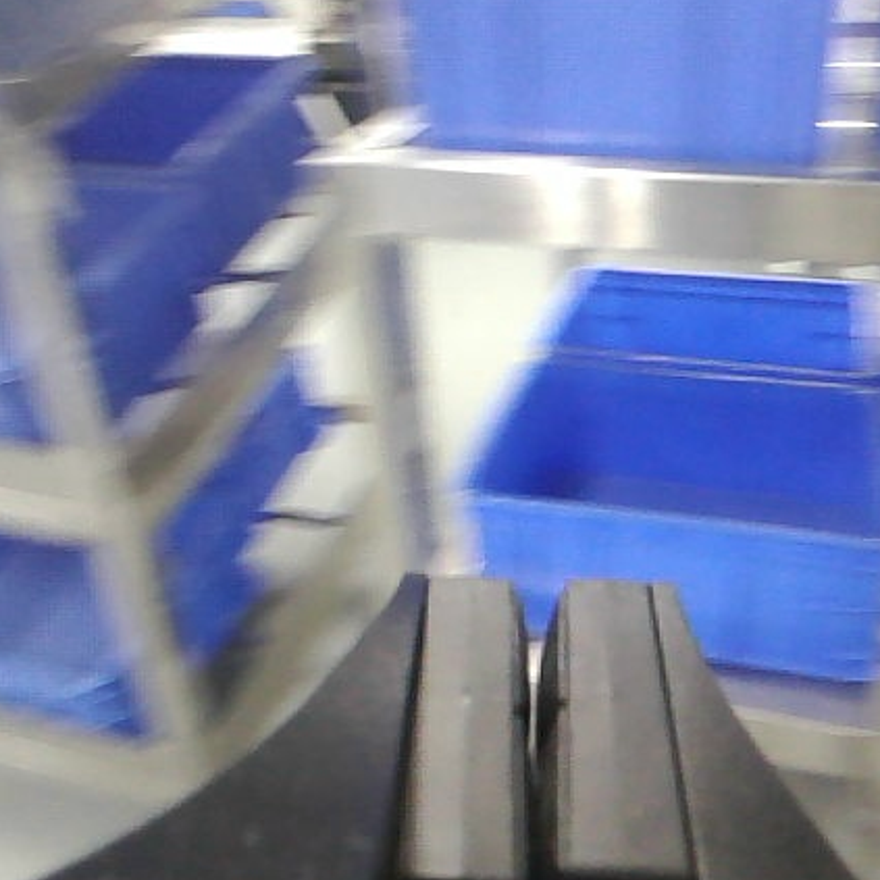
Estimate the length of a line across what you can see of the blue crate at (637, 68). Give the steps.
True span ≈ 28.4 cm
Edge pixels: (412, 68), (822, 68)
Apparent span = 822 − 412 = 410 px
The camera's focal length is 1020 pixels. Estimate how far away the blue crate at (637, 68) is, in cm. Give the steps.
Depth = focal length × true span ÷ apparent span = 1020 × 28.4 ÷ 410 = 70.7 cm
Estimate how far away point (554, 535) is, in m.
0.937
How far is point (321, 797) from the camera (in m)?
0.073
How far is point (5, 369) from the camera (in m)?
0.903
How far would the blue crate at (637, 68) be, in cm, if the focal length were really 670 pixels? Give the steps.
Depth = focal length × true span ÷ apparent span = 670 × 28.4 ÷ 410 = 46.4 cm
